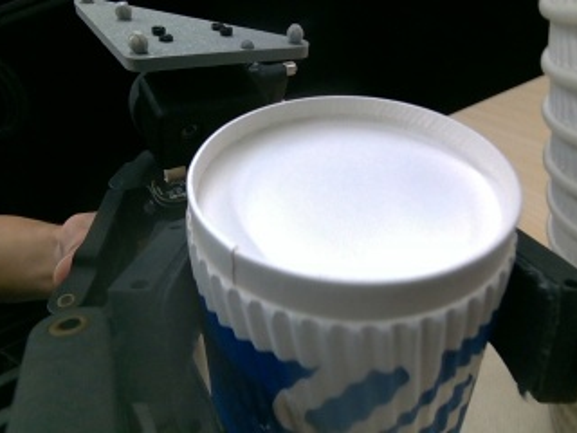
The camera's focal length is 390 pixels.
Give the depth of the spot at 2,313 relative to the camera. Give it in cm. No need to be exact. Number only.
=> 37
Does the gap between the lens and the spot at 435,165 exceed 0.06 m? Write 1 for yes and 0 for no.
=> 1
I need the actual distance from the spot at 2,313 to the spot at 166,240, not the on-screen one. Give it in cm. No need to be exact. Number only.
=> 39
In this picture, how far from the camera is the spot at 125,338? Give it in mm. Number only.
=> 65
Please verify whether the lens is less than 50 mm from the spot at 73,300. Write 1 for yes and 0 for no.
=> 0
